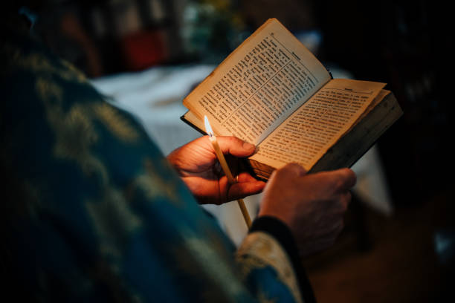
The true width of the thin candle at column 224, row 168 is 0.6 centimetres.
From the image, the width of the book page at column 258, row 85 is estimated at 9.4 centimetres.
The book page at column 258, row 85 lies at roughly 49.2 centimetres from the camera.
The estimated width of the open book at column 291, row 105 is 20.6 centimetres.
